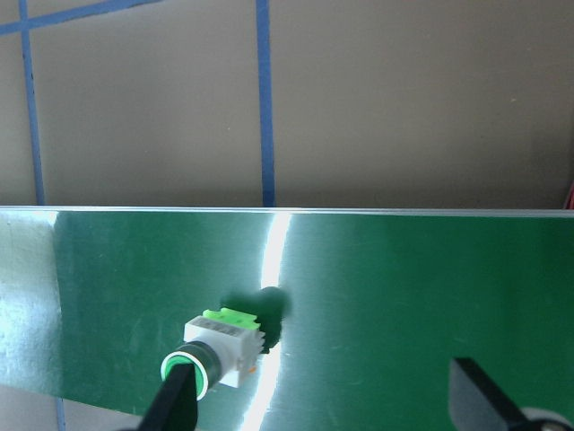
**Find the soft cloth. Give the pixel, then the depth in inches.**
Not in the image.

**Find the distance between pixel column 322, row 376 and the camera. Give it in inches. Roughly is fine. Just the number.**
10

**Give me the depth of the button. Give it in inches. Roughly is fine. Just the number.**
9

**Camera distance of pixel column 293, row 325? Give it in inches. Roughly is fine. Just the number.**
10

